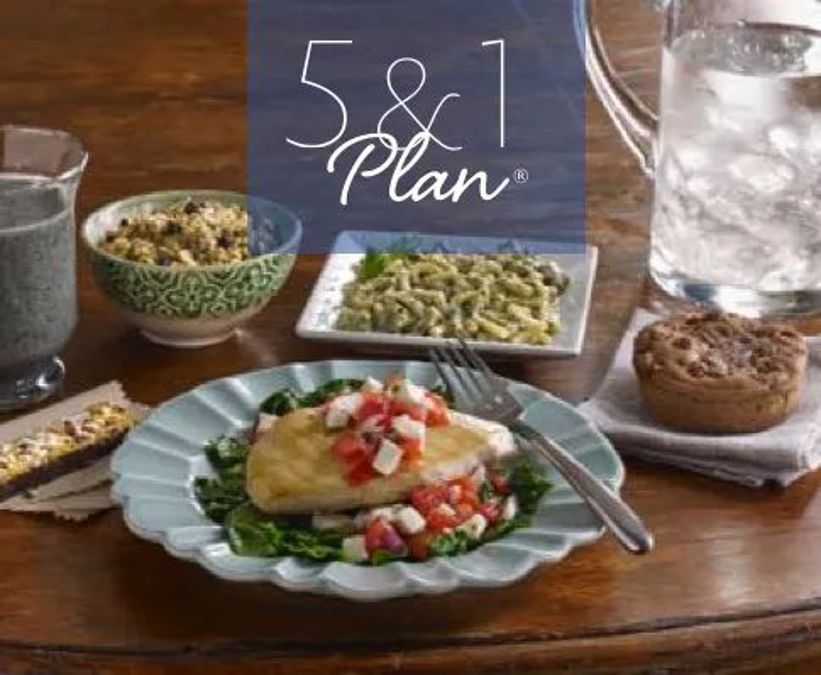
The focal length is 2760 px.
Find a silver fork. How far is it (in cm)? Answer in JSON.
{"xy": [508, 415], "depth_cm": 146.9}
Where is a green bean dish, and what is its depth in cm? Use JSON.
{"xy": [456, 296], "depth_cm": 161.0}
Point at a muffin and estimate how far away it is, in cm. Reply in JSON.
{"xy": [720, 373], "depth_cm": 149.2}
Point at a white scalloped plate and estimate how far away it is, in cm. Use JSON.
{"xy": [234, 411], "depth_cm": 149.2}
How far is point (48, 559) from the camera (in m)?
1.40
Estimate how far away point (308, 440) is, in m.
1.41
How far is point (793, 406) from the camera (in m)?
1.50
